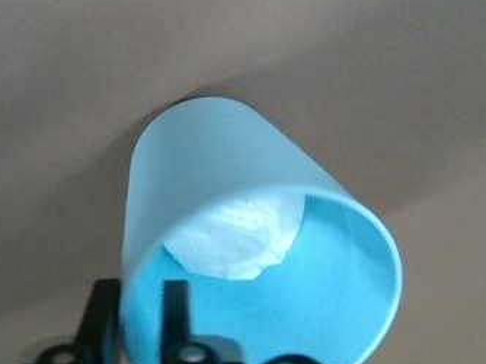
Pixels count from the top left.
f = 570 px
### How far are the pincers' tips from the paler blue cup?
A: 5.4 centimetres
B: 2.5 centimetres
C: 3.7 centimetres
A

